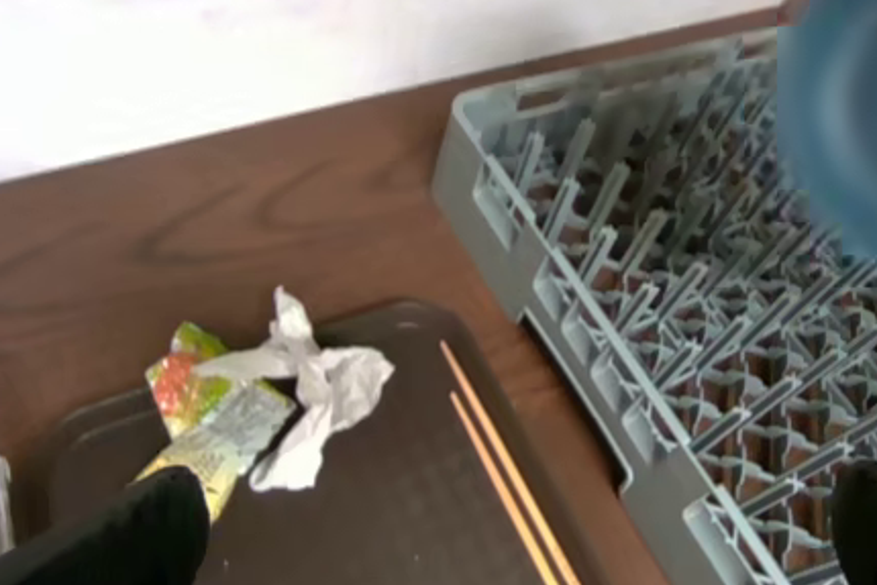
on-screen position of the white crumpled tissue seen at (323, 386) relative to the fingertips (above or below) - above
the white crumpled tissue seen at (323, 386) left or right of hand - left
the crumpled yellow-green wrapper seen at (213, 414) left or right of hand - left
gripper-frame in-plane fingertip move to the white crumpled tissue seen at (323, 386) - 122 mm left; 175 mm down
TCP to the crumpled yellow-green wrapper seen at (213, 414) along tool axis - 266 mm
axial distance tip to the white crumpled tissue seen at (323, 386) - 262 mm
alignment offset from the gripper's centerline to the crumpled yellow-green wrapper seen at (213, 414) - 197 mm left; 201 mm down
